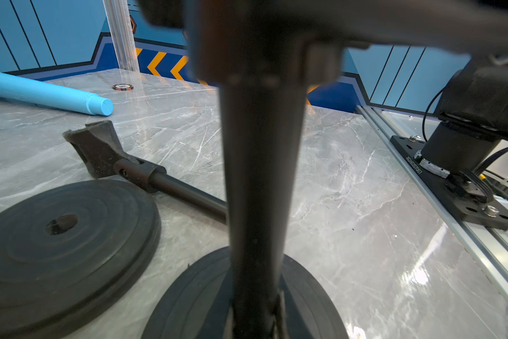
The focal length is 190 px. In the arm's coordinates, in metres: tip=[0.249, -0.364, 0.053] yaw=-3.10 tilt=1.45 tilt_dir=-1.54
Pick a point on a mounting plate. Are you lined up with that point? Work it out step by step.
Mounting plate: pixel (412, 160)
Going straight down, the gripper lands at: (247, 314)
Gap right in the picture ≈ 0.260 m
Gap up in the picture ≈ 0.205 m
Picture right, in the arm's axes = (cos(yaw), sin(yaw)) = (cos(-3.10), sin(-3.10)) = (-0.999, -0.042)
Picture up, in the arm's axes = (-sin(yaw), cos(yaw)) = (0.042, -0.999)
Move = gap right × picture right + gap up × picture up = 0.260 × (-0.999, -0.042) + 0.205 × (0.042, -0.999) = (-0.251, -0.216) m
Goal = tip + move = (0.249, -0.364) + (-0.251, -0.216) = (-0.002, -0.580) m
Distance to move = √((-0.251)² + (-0.216)²) = 0.331 m
Lined up (within 0.02 m)? 0.331 ≥ 0.02, so no
